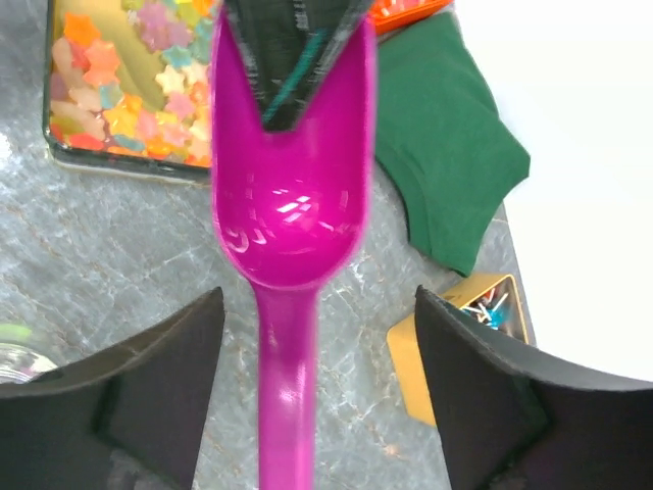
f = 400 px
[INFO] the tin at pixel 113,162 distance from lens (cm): 26.0
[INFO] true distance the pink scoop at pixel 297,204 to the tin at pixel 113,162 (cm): 16.5
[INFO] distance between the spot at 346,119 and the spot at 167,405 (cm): 11.3
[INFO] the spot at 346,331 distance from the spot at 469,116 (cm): 31.0
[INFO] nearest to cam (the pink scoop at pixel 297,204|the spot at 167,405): spot at 167,405
